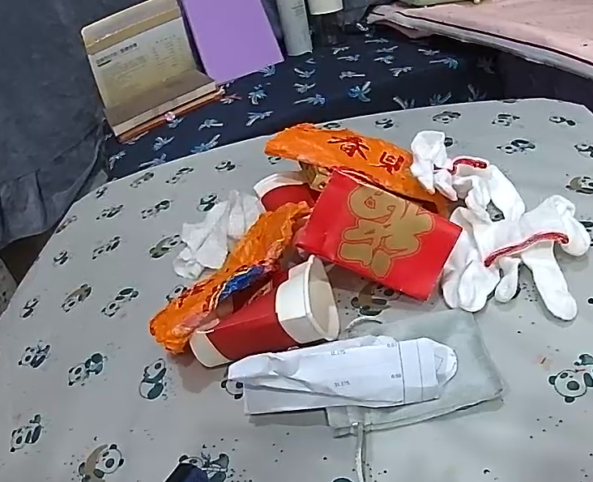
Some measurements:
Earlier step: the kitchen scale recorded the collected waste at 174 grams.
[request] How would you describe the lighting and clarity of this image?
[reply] The scene is adequately lit and the main items are recognisable, although fine details are somewhat soft.
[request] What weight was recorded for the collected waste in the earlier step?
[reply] The recorded weight was 174 grams.
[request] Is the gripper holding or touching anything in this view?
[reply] No object can be seen being held or touched by a gripper in this view.
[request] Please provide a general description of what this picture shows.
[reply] The picture shows a table with a panda-patterned cover on which lie orange wrappers, red and white cups, a red packet with a gold design, white gloves, crumpled white paper and a grey drawstring pouch.
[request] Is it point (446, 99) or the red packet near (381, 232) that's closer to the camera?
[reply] red packet near (381, 232)
